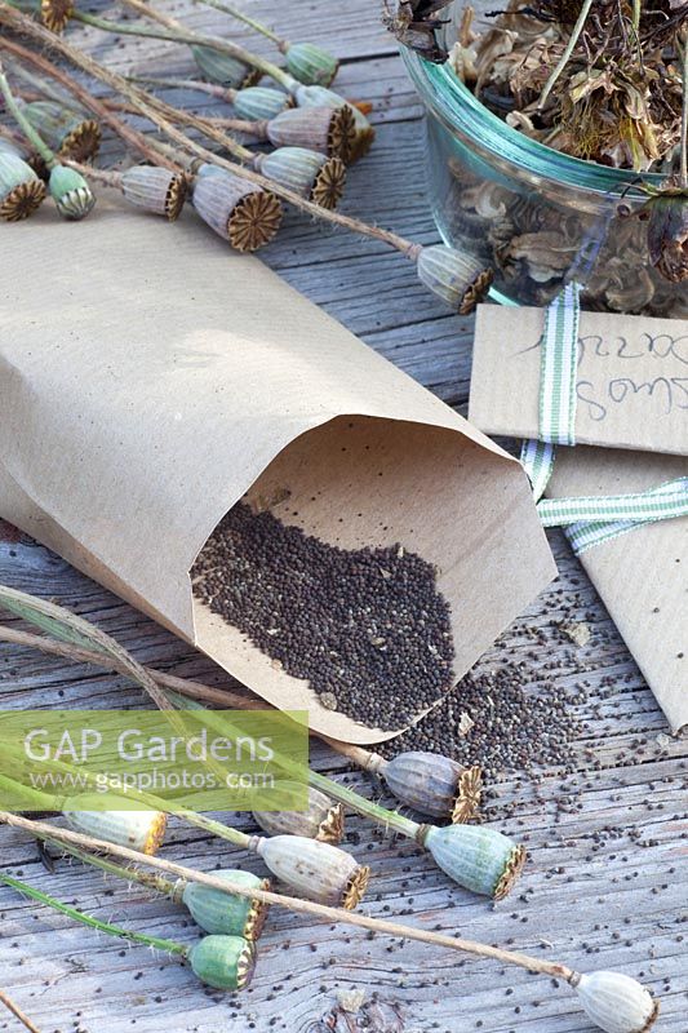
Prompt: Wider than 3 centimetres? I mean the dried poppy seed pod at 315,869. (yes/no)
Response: no

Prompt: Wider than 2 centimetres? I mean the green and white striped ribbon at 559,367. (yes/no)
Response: no

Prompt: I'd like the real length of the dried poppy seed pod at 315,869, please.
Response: around 2.3 centimetres

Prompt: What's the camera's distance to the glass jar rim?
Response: around 42.9 centimetres

